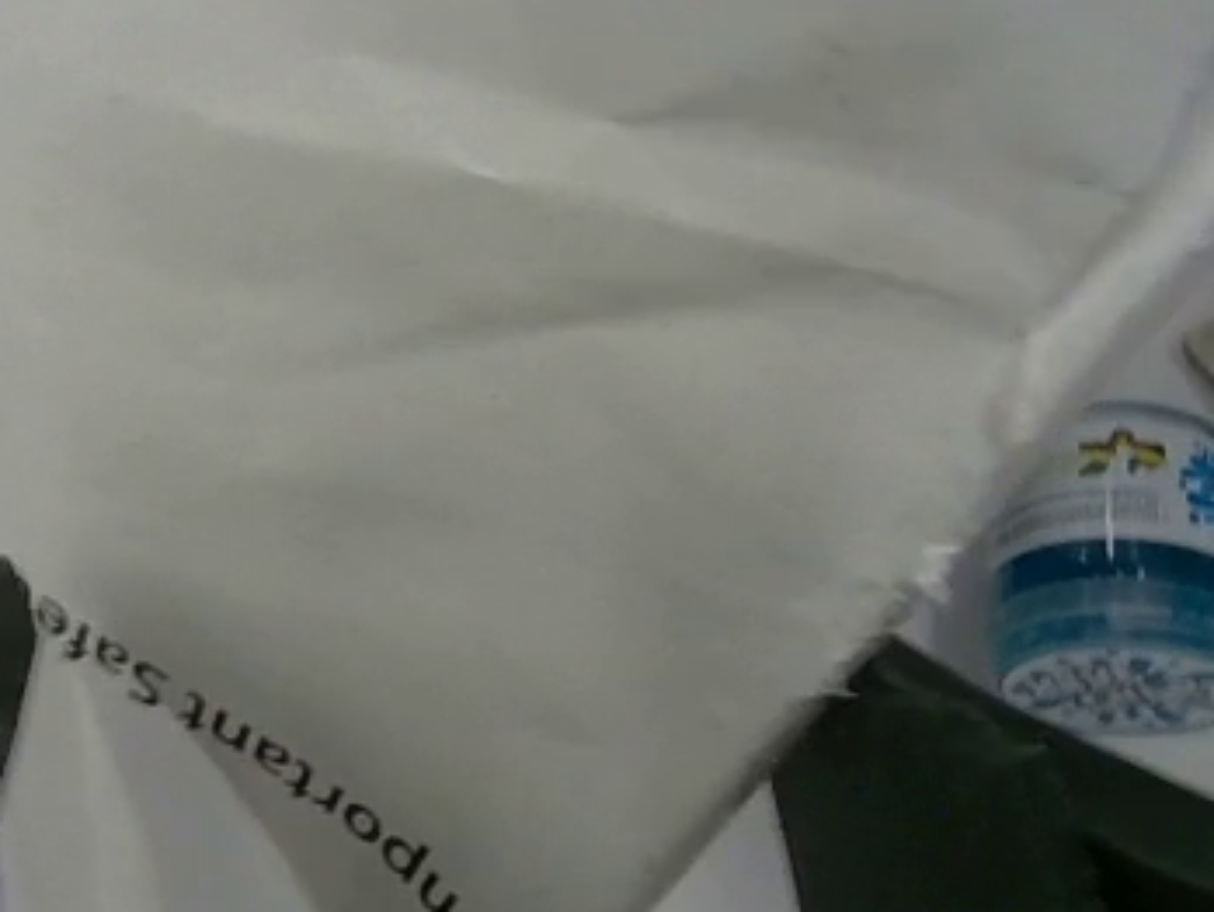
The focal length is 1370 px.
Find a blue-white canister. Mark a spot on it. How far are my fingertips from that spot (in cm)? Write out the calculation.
Where the fingertips would meet: at (391, 601), depth ≈ 14.9 cm
Blue-white canister: at (1118, 551), depth ≈ 34.2 cm
Ahead = object depth - fingertip depth = 34.2 - 14.9 = 19.3 cm
Right of the fingertips ≈ 17.5 cm
Down from the fingertips ≈ 0.9 cm
Total distance = sqrt(ahead^2 + right^2 + down^2) = sqrt(19.3^2 + 17.5^2 + 0.9^2) = 26.1 cm
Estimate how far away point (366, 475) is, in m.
0.131
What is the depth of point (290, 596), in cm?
14.3
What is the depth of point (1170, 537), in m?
0.341
